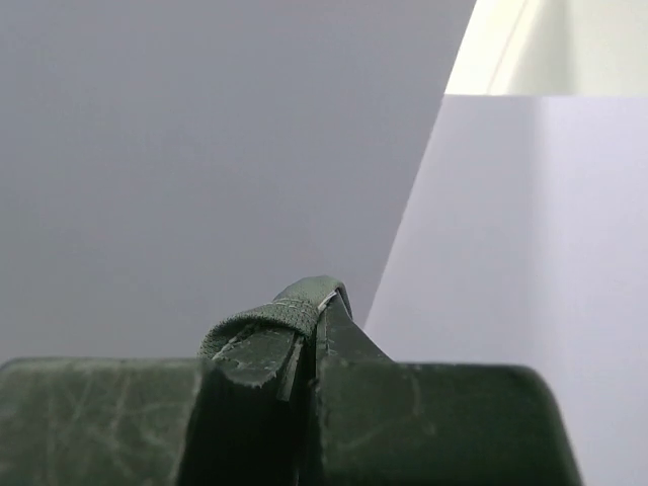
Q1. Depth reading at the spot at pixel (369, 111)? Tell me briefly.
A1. The depth of the spot at pixel (369, 111) is 71.1 cm.

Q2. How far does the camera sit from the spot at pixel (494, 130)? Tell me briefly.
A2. The camera sees the spot at pixel (494, 130) at a depth of 57.2 cm.

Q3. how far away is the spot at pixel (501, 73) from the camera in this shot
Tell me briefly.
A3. Measured from the camera, the spot at pixel (501, 73) is 60.9 cm away.

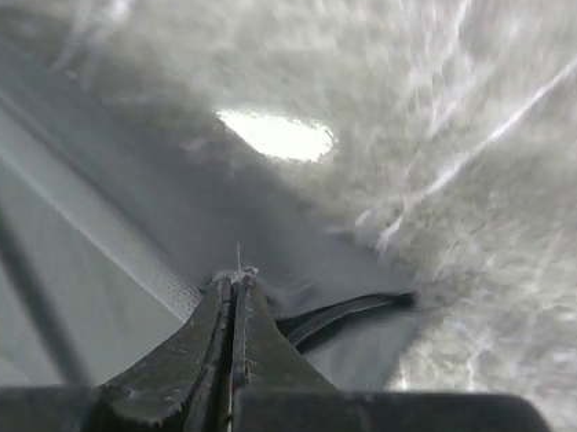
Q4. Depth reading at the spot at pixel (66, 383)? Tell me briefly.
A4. The depth of the spot at pixel (66, 383) is 34.8 cm.

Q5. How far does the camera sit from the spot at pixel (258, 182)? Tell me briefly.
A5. The camera sees the spot at pixel (258, 182) at a depth of 30.5 cm.

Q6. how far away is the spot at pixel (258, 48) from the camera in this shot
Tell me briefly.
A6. Measured from the camera, the spot at pixel (258, 48) is 30.4 cm away.

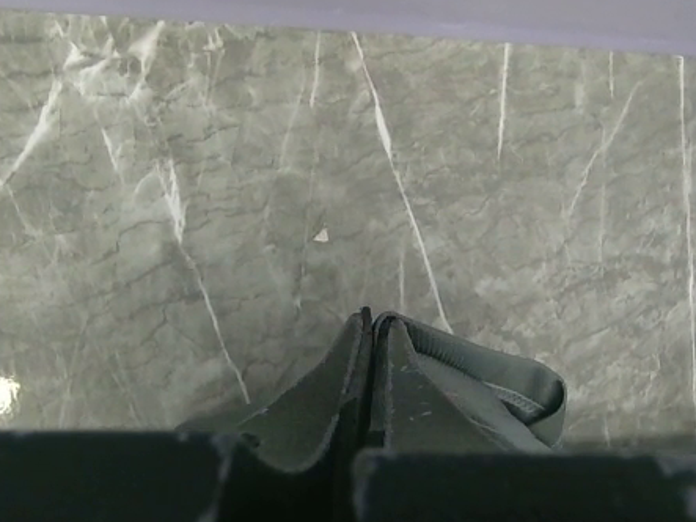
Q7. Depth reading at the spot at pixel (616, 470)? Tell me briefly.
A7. The depth of the spot at pixel (616, 470) is 3.2 cm.

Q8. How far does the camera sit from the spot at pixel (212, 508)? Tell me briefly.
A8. The camera sees the spot at pixel (212, 508) at a depth of 3.7 cm.

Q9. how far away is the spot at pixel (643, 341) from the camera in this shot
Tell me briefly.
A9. Measured from the camera, the spot at pixel (643, 341) is 33.4 cm away.

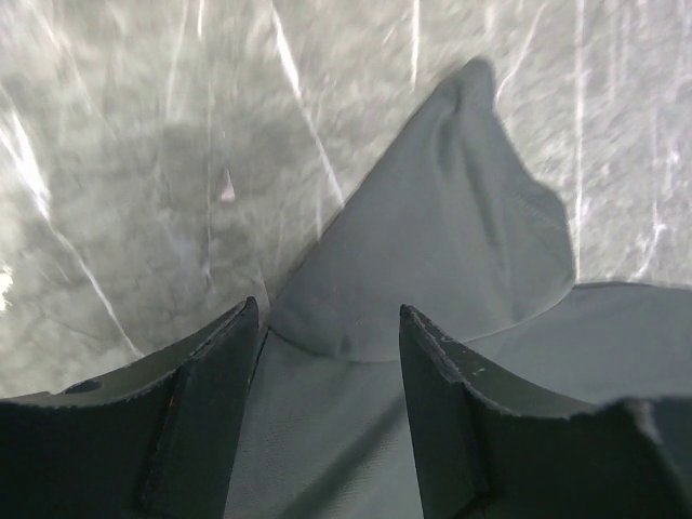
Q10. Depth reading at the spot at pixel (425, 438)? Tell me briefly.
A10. The depth of the spot at pixel (425, 438) is 10.3 cm.

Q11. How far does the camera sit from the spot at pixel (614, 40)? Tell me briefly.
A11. The camera sees the spot at pixel (614, 40) at a depth of 30.5 cm.

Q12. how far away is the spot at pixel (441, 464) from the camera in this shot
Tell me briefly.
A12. Measured from the camera, the spot at pixel (441, 464) is 8.5 cm away.

